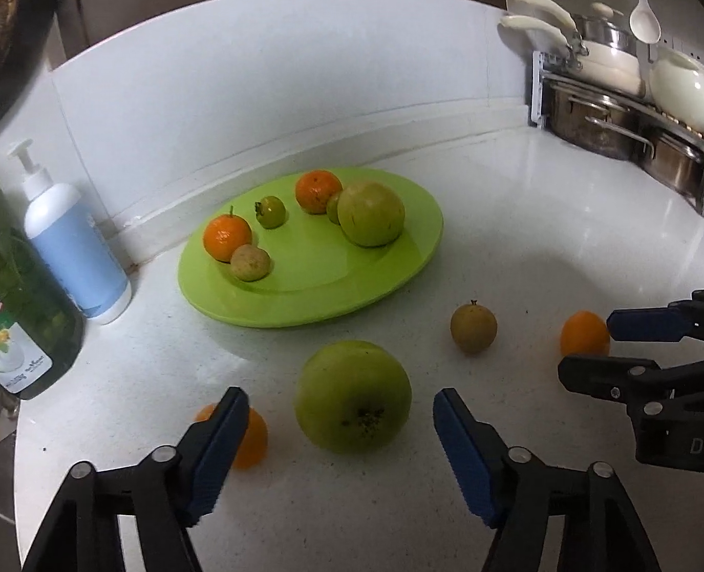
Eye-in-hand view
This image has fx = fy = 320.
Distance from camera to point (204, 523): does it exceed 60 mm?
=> yes
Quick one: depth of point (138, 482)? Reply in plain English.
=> Close to 51 mm.
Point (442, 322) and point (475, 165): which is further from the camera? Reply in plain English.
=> Point (475, 165) lies farther out.
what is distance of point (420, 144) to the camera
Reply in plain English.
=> Approximately 415 mm.
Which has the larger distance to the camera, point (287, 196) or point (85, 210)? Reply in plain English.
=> Point (287, 196) lies farther out.
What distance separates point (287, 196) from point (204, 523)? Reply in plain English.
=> Estimated: 295 mm.
